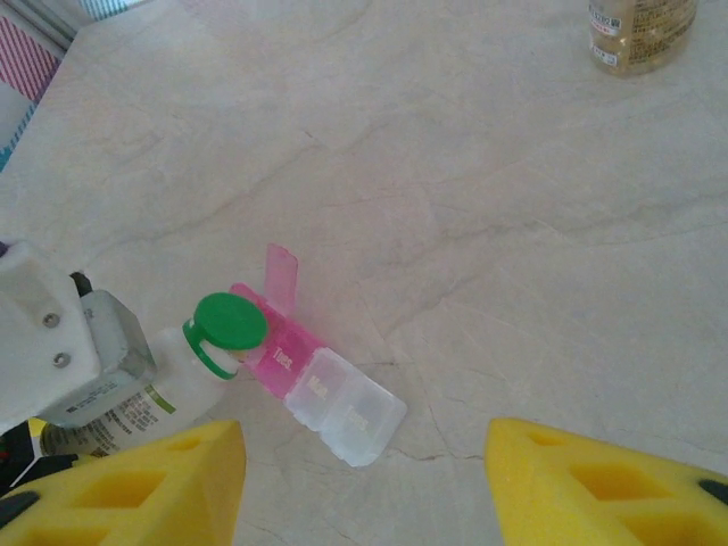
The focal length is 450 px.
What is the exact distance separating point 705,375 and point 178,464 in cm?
21.2

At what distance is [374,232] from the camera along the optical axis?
0.292m

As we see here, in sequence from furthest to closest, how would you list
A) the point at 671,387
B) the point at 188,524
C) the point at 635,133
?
the point at 635,133 > the point at 671,387 > the point at 188,524

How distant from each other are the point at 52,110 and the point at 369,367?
616mm

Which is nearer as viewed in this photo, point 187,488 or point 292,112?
point 187,488

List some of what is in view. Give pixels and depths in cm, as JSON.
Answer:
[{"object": "amber bottle", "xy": [639, 27], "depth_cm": 22.7}, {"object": "containers", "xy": [324, 388], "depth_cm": 23.8}]

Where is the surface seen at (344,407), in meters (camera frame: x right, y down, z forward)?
(-0.007, 0.068, 0.230)

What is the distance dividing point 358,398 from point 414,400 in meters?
0.032

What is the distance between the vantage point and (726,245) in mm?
203

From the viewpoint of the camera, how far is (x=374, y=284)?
0.909ft

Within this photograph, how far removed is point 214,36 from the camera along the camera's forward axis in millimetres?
485

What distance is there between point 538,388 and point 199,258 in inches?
10.49

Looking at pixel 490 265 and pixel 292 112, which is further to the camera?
pixel 292 112

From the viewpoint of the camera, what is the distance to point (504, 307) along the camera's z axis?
0.777ft

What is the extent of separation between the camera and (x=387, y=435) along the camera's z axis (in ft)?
0.748

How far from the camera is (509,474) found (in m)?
0.081

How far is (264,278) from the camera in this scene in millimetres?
320

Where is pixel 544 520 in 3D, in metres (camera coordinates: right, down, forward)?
(0.028, 0.037, 0.067)
